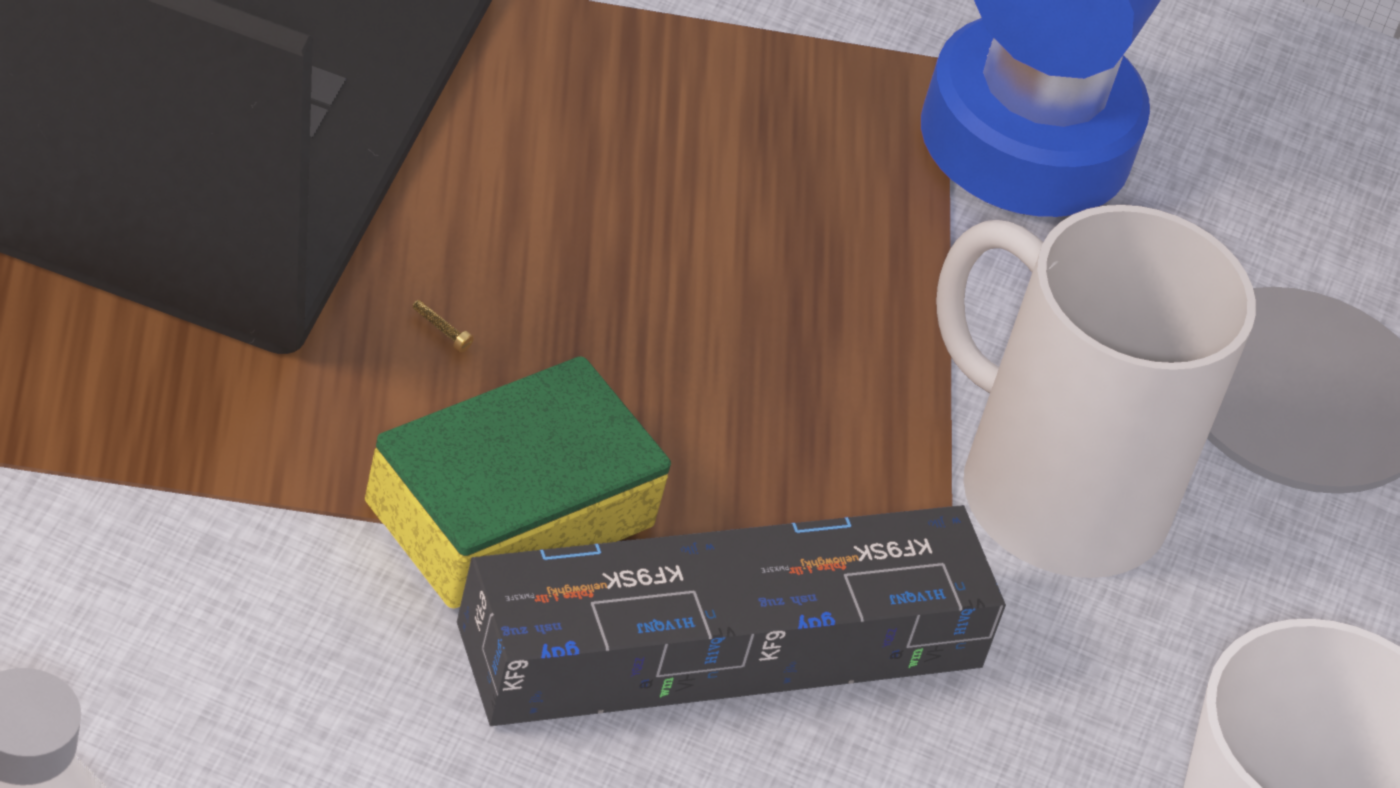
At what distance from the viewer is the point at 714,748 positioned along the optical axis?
1.479m

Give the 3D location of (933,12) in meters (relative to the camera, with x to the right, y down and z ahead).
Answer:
(0.093, -0.151, 1.750)

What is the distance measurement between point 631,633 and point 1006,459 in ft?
0.544

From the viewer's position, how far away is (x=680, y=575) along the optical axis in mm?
1477

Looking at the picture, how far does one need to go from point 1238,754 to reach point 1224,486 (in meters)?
0.174

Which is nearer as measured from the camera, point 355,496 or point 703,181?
point 355,496

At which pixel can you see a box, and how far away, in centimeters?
[727, 614], 146.9 centimeters

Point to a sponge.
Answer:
(516, 474)

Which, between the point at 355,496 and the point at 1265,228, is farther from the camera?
the point at 1265,228

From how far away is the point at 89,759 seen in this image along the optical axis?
1428 mm

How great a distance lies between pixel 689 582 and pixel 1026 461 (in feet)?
0.448

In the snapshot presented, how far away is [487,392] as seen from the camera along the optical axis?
4.979ft

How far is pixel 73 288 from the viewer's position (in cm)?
156.1

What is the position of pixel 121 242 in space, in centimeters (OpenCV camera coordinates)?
(-20.0, -5.2, 152.5)

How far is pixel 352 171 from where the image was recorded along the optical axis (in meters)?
1.609

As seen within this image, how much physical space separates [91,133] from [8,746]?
0.338 m

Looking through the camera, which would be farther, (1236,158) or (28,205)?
(1236,158)

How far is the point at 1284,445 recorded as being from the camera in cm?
161.9

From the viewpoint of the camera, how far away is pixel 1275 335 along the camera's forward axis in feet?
5.436
